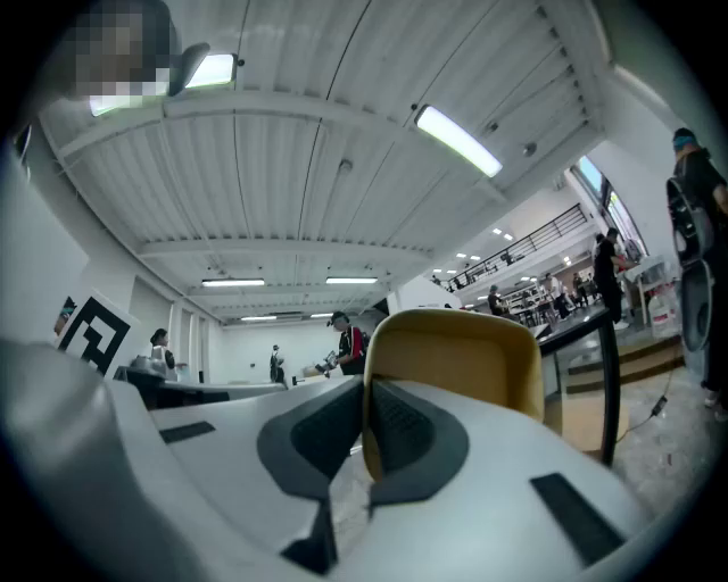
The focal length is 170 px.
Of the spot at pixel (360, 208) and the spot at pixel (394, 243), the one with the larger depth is the spot at pixel (394, 243).
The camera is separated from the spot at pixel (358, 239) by 294 cm.
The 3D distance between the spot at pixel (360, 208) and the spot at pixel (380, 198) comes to 32 cm.
